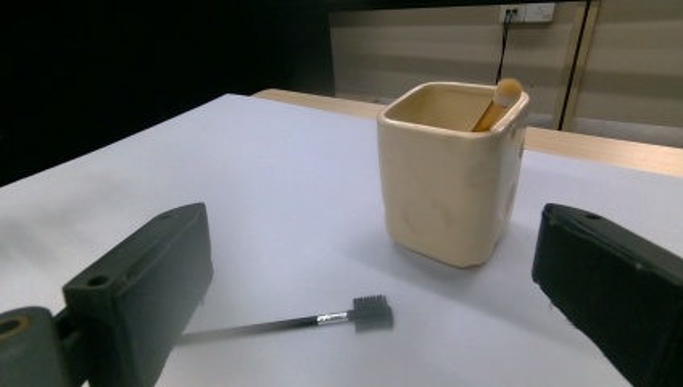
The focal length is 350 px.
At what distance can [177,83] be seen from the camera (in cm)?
111.9

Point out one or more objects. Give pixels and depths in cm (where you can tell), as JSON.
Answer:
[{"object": "cream square cup", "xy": [451, 173], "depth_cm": 20.7}, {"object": "orange-tipped stick", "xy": [500, 100]}, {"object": "thin black brush", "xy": [322, 320], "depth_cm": 23.4}]

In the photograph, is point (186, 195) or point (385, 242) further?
point (186, 195)

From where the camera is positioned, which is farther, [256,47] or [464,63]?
[464,63]

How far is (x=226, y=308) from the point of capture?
256mm

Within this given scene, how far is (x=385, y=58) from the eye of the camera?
64.86 inches

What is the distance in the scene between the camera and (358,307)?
0.238 meters

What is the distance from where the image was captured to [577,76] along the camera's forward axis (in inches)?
48.32

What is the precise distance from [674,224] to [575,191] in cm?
6.8

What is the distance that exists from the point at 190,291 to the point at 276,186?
31.0 cm

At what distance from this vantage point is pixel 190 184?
0.419m

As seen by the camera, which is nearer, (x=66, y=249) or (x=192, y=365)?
(x=192, y=365)

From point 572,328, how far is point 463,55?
1.422m

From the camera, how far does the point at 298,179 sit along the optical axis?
39.3 centimetres

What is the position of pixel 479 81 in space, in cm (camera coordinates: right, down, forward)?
(57.3, -46.1, 143.4)

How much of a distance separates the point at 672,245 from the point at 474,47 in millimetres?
1323

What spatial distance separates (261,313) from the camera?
0.247 m

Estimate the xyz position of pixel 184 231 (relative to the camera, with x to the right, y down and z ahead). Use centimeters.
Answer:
(-3.5, 0.8, 7.7)
